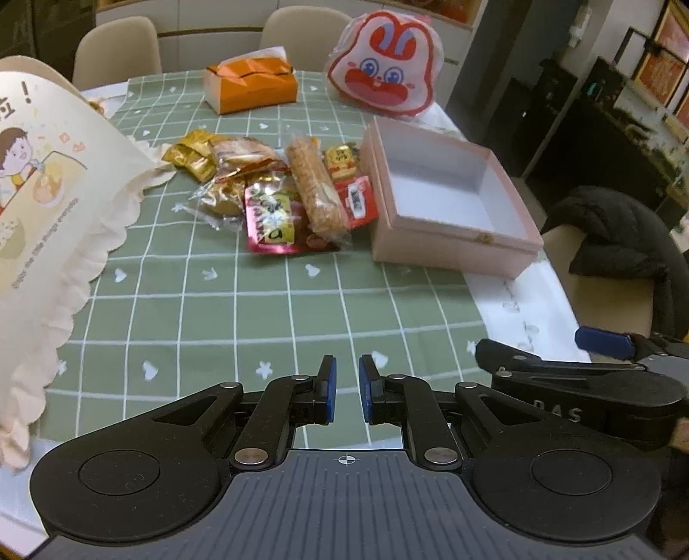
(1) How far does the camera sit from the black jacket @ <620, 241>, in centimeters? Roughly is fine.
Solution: 49 cm.
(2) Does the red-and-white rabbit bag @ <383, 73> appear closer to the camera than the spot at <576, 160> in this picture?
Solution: Yes.
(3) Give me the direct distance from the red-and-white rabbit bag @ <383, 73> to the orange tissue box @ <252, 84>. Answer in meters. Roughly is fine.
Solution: 0.23 m.
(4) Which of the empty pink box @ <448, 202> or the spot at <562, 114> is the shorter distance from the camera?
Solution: The empty pink box @ <448, 202>.
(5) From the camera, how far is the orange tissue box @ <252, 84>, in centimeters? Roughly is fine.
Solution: 45 cm.
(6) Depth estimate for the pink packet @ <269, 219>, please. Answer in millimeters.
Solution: 315 mm.
